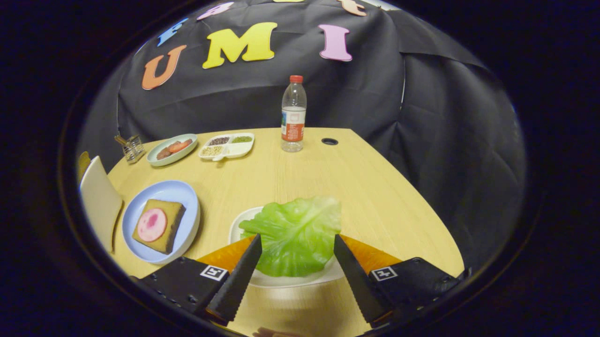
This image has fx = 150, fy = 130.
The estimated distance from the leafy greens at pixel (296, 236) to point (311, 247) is 2.4 centimeters.
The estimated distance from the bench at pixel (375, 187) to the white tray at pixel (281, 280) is 27.0 centimeters.
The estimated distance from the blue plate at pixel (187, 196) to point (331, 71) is 80.0 centimeters.
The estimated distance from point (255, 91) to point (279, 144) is 39.1 centimeters.
